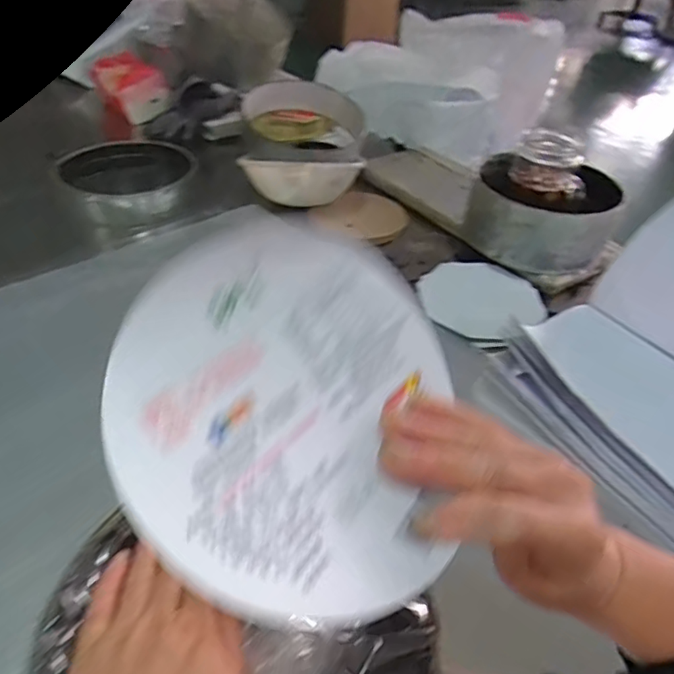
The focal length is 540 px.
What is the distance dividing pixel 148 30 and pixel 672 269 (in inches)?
42.33

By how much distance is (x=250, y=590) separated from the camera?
0.179m

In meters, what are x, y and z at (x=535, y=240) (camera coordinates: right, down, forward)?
(0.237, -0.116, 0.646)

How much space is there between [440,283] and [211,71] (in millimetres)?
661

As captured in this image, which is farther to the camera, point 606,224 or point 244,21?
point 244,21

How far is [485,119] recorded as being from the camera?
0.973 m

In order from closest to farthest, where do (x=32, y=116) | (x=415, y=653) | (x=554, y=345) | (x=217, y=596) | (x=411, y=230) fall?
(x=217, y=596) → (x=415, y=653) → (x=554, y=345) → (x=411, y=230) → (x=32, y=116)

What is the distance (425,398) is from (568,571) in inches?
3.59

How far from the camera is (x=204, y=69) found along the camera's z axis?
3.310 ft

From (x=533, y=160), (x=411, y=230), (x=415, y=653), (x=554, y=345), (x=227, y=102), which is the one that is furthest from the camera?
(x=227, y=102)

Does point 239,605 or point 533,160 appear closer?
point 239,605

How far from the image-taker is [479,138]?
1.011 meters

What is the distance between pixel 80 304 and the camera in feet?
1.947

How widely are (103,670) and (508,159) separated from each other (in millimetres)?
718

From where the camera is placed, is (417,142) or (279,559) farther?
(417,142)

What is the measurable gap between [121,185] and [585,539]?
839mm

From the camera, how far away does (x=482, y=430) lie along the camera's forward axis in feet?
0.812

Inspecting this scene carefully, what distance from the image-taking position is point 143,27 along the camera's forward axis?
1.117m

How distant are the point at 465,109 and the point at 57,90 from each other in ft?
2.740

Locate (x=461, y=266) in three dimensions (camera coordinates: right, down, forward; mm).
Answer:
(161, -91, 702)

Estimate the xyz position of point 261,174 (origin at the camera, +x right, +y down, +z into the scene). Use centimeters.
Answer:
(-10.0, -21.4, 71.4)

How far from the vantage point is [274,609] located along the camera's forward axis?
6.97 inches

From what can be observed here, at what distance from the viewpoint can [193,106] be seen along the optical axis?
3.445ft
